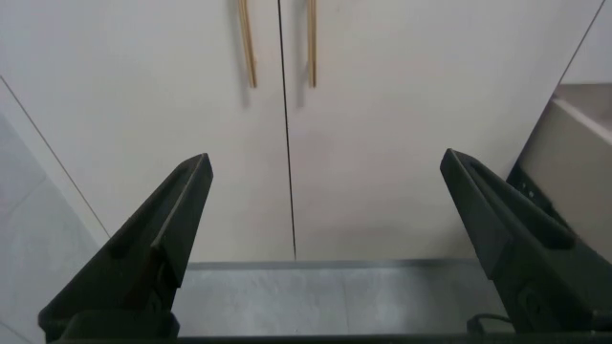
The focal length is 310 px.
The spot at pixel 126,17 has a depth from the camera of 14.5 inches.
Between the spot at pixel 338,294 and the spot at pixel 424,129, the object deeper in the scene is the spot at pixel 338,294.
The spot at pixel 44,261 appears at a camera distance of 20.2 inches.
